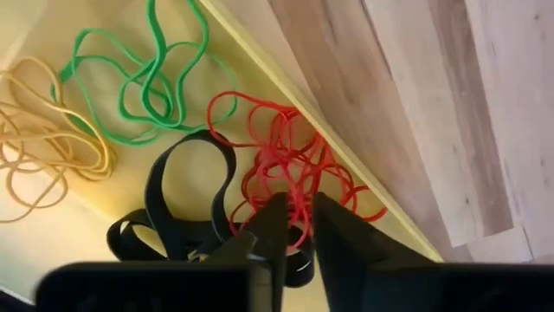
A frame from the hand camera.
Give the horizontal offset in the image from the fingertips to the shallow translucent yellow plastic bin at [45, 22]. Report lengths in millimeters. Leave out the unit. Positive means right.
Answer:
-132
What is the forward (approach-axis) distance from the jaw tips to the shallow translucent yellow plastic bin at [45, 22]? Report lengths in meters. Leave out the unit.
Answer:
0.063
